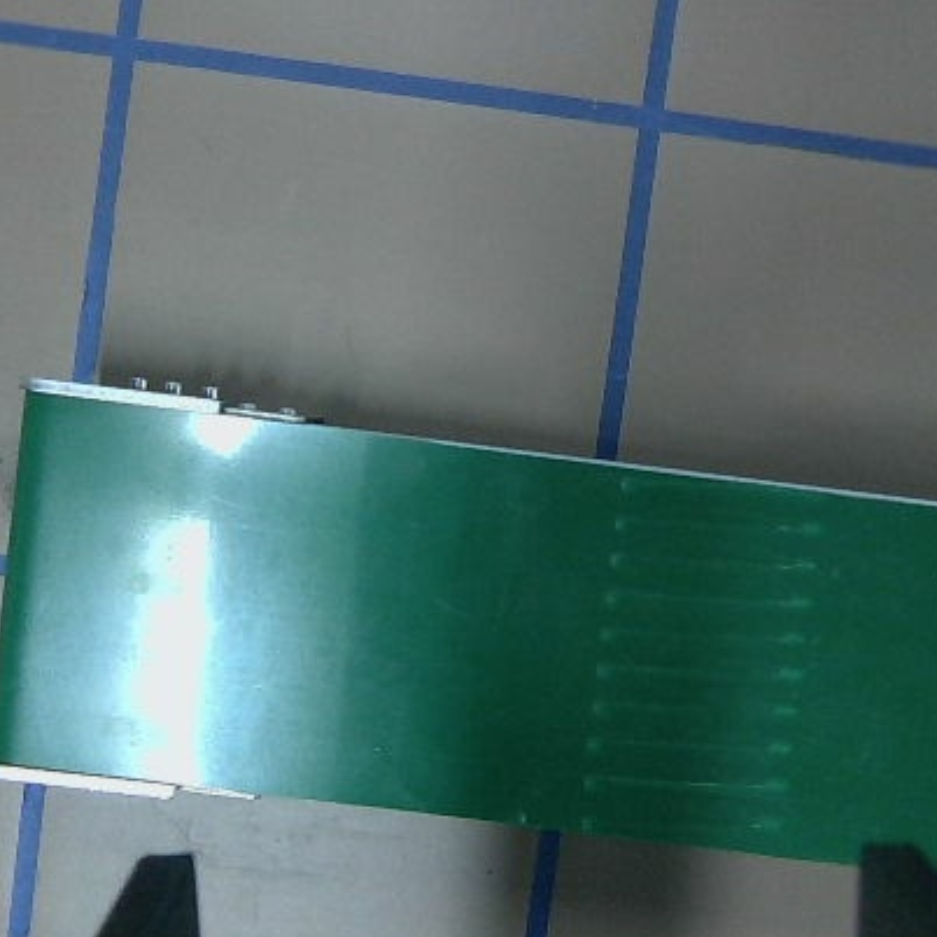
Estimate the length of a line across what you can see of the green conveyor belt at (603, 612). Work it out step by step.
Real size ≈ 14.6 cm
Edge pixels: (578, 831), (620, 468)
Apparent size = √((620 − 578)² + (831 − 468)²) = 365 px
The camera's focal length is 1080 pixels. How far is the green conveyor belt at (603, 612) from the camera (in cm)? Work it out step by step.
Depth = focal length × real size ÷ apparent size = 1080 × 14.6 ÷ 365 = 43.2 cm
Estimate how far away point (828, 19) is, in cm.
49.3
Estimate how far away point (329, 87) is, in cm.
49.4
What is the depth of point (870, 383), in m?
0.50
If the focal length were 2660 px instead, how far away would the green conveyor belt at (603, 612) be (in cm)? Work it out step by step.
Depth = focal length × real size ÷ apparent size = 2660 × 14.6 ÷ 365 = 106.4 cm
